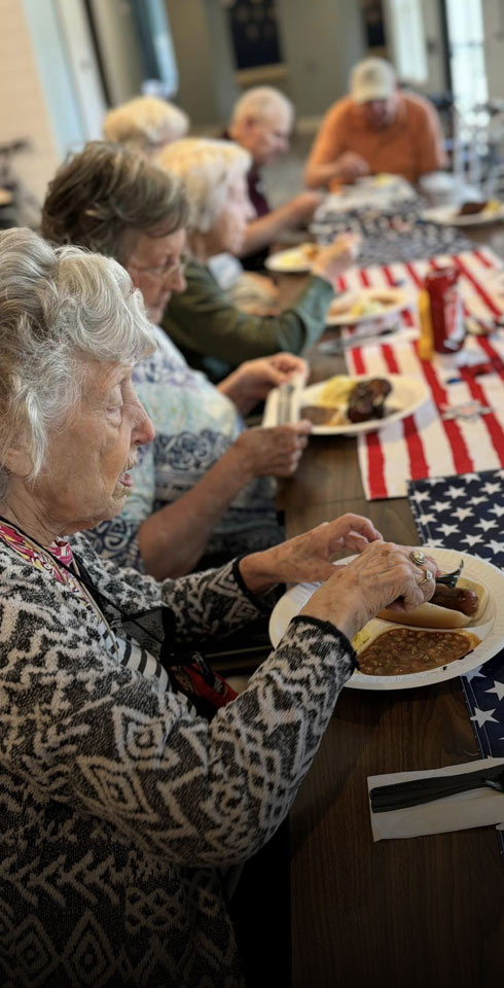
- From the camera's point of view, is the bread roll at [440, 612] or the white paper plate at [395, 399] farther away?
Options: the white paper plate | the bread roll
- the white paper plate
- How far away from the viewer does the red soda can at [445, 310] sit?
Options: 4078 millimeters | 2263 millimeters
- 2263 millimeters
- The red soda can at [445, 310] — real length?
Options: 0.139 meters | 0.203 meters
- 0.139 meters
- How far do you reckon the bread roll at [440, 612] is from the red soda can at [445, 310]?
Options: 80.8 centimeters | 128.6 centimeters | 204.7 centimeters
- 80.8 centimeters
